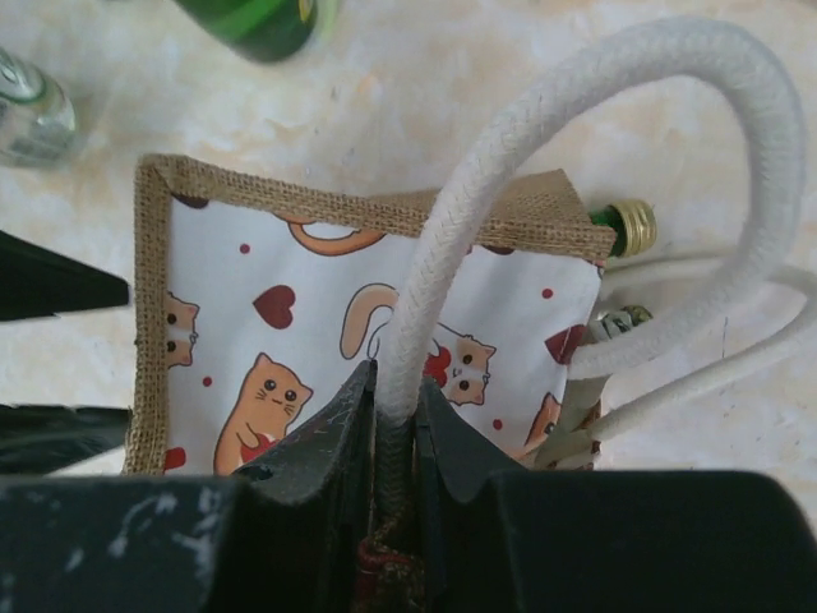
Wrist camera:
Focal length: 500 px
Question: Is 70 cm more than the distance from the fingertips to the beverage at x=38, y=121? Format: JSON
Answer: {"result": true}

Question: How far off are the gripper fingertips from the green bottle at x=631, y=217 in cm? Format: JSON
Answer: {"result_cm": 14.6}

